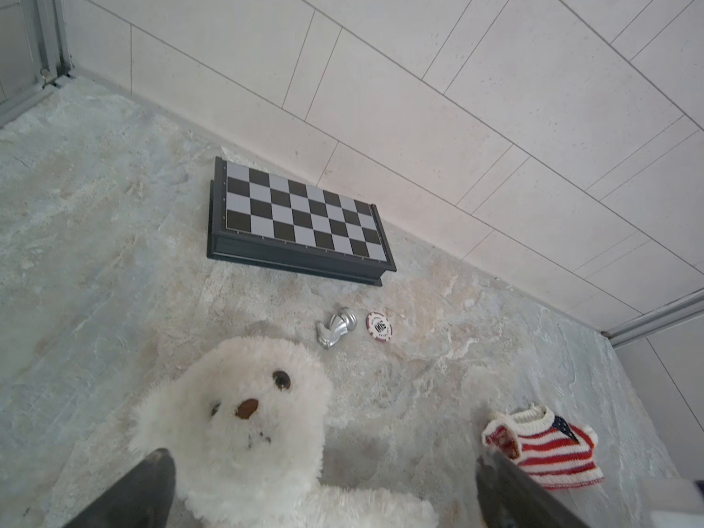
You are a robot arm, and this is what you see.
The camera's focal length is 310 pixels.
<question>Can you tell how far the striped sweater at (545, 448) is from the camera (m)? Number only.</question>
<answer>0.434</answer>
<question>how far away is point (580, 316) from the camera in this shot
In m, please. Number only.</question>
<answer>0.783</answer>
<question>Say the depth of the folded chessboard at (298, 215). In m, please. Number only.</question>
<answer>0.406</answer>
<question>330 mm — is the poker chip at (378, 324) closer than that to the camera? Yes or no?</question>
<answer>No</answer>
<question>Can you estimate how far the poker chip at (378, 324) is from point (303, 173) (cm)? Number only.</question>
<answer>28.3</answer>
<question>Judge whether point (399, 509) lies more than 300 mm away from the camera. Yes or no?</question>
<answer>No</answer>
